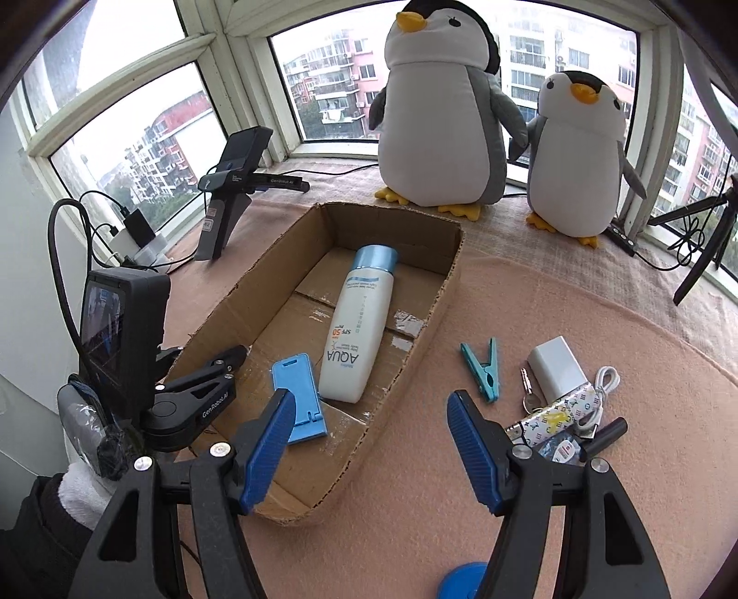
Prompt: Looking at this photo, is the surface at column 166, row 166 farther from the camera than the white charger seen at column 556, row 368?
A: Yes
B: No
Response: A: Yes

Prompt: The patterned case seen at column 548, row 422 vs the white AQUA sunscreen bottle seen at column 357, row 327: is the first one nearer the camera?
A: No
B: Yes
Response: B: Yes

Prompt: farther from camera: the surface at column 236, row 337 or the teal clothespin seen at column 482, row 368?
A: the surface at column 236, row 337
B: the teal clothespin seen at column 482, row 368
Response: A: the surface at column 236, row 337

